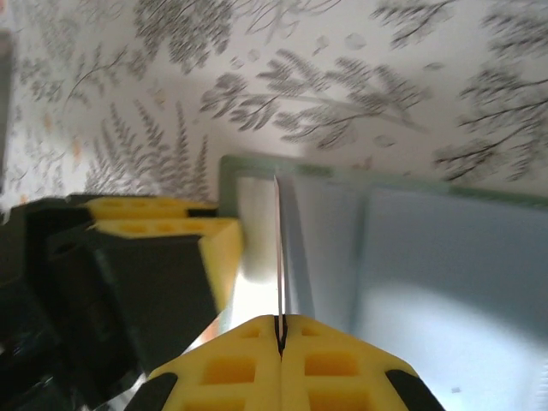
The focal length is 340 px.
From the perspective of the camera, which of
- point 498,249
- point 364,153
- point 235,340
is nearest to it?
point 235,340

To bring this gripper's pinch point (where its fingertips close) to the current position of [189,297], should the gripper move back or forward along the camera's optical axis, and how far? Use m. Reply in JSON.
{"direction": "forward", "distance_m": 0.031}

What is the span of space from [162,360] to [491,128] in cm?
13.5

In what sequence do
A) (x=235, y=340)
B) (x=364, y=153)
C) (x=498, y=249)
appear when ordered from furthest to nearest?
(x=364, y=153) > (x=498, y=249) > (x=235, y=340)

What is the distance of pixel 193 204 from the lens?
0.17m

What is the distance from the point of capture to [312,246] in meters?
0.14

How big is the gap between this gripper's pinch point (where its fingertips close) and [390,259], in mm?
53

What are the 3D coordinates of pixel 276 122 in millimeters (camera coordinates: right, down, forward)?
(0, -36, 144)

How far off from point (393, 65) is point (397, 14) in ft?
0.05

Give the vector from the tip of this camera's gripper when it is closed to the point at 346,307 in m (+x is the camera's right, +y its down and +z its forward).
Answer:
(0.028, 0.007, 0.044)

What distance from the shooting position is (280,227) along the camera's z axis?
14.9cm

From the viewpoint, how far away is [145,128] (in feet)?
0.67

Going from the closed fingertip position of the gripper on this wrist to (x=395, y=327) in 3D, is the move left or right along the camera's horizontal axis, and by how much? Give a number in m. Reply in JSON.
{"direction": "right", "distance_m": 0.044}

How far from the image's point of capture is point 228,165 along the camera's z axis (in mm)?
167

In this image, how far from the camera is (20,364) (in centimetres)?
8.9

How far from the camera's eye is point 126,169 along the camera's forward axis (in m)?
0.23

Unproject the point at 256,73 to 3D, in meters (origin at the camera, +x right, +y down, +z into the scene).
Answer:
(-0.009, -0.058, 0.147)

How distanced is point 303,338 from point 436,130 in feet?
0.25

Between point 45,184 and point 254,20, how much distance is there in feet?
0.95

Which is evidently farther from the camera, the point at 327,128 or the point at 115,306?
the point at 327,128

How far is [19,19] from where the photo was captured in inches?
11.74

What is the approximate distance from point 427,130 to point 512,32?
0.108ft

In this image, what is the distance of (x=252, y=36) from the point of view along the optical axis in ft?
0.48

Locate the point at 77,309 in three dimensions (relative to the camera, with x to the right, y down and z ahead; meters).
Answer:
(-0.062, 0.033, 0.103)

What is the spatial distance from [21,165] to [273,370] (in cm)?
41.4

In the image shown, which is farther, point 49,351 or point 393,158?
point 393,158

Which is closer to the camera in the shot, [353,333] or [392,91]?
[392,91]
